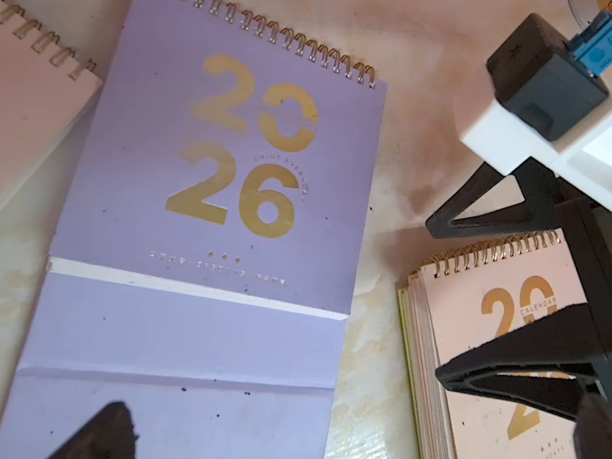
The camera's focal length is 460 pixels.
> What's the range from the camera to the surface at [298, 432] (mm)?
about 261 mm
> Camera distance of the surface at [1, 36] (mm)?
about 199 mm
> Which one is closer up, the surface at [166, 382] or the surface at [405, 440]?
the surface at [166, 382]
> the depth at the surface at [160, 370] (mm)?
about 237 mm
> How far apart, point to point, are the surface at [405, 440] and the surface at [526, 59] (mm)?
about 225 mm
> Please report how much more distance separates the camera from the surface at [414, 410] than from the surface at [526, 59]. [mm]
about 144 mm
